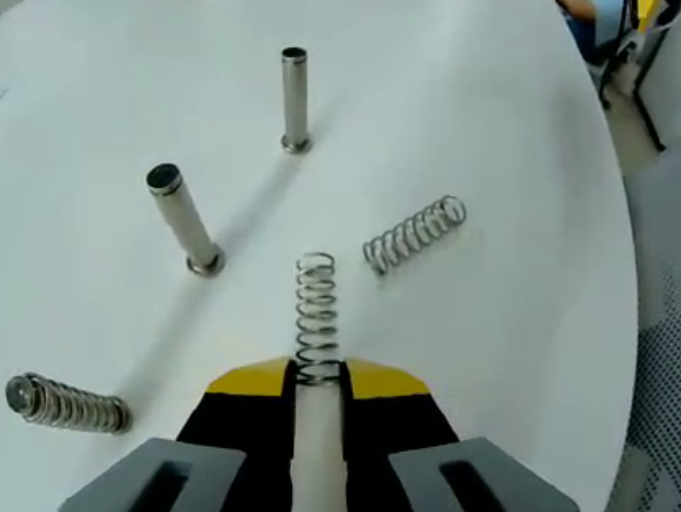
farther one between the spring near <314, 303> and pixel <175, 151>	Pixel <175, 151>
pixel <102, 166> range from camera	16.7 centimeters
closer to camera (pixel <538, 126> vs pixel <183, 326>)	Pixel <183, 326>
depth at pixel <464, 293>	15.1 centimeters
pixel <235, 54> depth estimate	22.9 centimeters
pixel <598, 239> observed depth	17.3 centimeters
